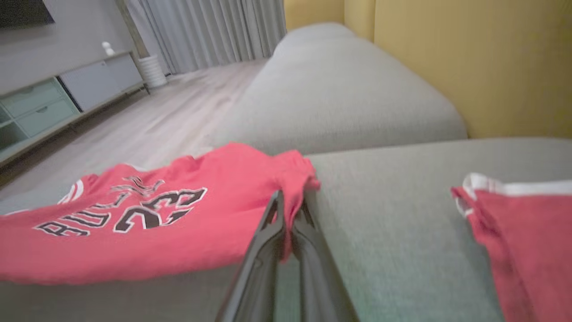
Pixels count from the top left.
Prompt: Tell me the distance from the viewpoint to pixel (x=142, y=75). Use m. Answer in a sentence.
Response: The depth of pixel (x=142, y=75) is 2.50 m.

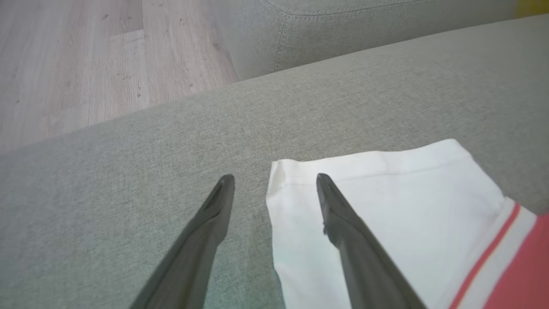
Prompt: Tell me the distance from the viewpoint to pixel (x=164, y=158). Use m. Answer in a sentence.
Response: The depth of pixel (x=164, y=158) is 0.15 m.

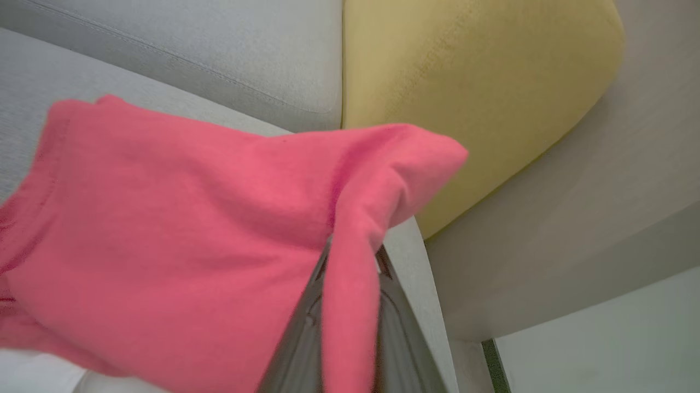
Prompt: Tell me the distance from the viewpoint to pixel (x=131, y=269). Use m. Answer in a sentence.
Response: The depth of pixel (x=131, y=269) is 0.10 m.

